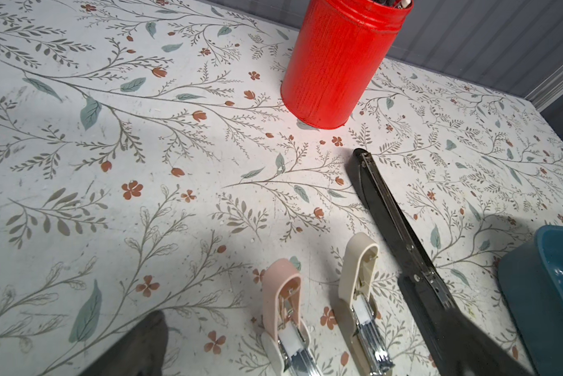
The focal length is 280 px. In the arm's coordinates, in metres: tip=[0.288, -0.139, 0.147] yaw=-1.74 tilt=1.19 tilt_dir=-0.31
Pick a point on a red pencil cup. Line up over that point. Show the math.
Red pencil cup: at (350, 30)
Spot straight below the gripper: (237, 374)
Gap right in the image ≈ 0.054 m
Gap up in the image ≈ 0.249 m
Image right, in the arm's axes = (cos(yaw), sin(yaw)) = (cos(-1.74), sin(-1.74)) = (-0.168, -0.986)
Image up, in the arm's axes = (-sin(yaw), cos(yaw)) = (0.986, -0.168)
Move = gap right * image right + gap up * image up = 0.054 * (-0.168, -0.986) + 0.249 * (0.986, -0.168) = (0.236, -0.095) m
New position = tip + move = (0.288, -0.139) + (0.236, -0.095) = (0.524, -0.234) m
Distance to move = sqrt(0.236^2 + (-0.095)^2) = 0.254 m
Already lined up (within 0.02 m)? 0.254 >= 0.02, so no
